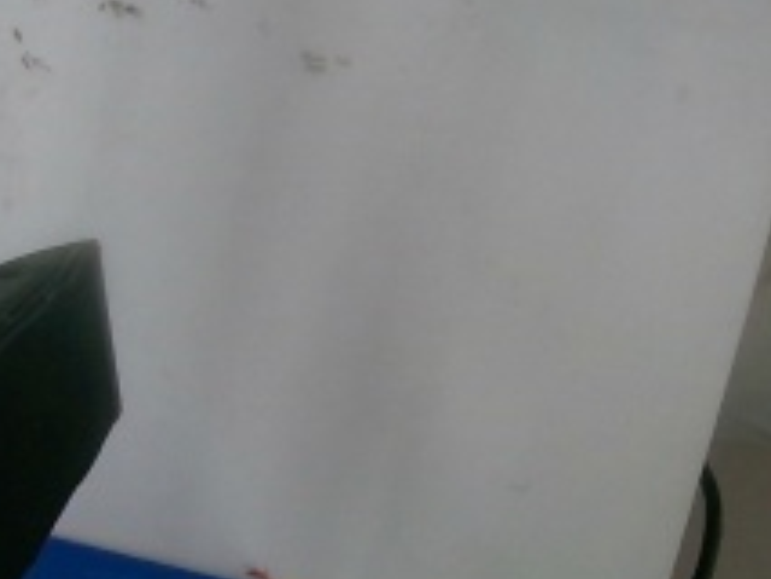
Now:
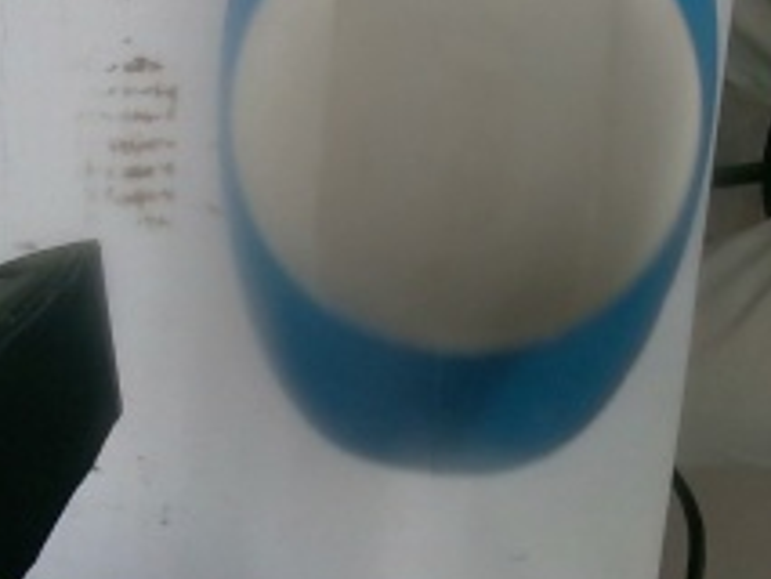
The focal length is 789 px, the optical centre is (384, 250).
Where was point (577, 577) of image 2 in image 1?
[586, 522]
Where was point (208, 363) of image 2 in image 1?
[166, 199]
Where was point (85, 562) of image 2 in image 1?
out of view
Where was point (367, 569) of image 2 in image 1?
[330, 483]
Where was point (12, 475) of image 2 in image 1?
on the gripper
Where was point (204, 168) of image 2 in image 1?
out of view
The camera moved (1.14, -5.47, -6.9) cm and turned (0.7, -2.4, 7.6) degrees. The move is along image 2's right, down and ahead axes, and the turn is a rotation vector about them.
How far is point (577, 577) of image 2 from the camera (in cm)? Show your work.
Match in image 1: (586, 522)
Lens distortion: small
Without the rotation = (586, 522) rotated by (-0.7, 2.4, -7.6) degrees = (658, 504)
Parallax in x = 658 - 577 = 81 px
Pixels from centre = 658 - 384 = 274 px
Depth = (focal length * move right - pixels from centre * move ahead) / parallax = (789 * 1.14 - 274 * (-6.9)) / 81 = (899.46 - (-1890.6)) / 81 = 2790.06 / 81 = 34.4 cm
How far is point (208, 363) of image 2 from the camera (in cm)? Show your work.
Match in image 1: (166, 199)
Lens distortion: small
Without the rotation = (166, 199) rotated by (-0.7, 2.4, -7.6) degrees = (197, 236)
Parallax in y = 236 - 363 = -127 px
Pixels from centre = 236 - 250 = -14 px
Depth = (focal length * move down - pixels from centre * move ahead) / parallax = (789 * (-5.47) - (-14) * (-6.9)) / (-127) = (-4315.83 - 96.6) / (-127) = -4412.43 / (-127) = 34.7 cm
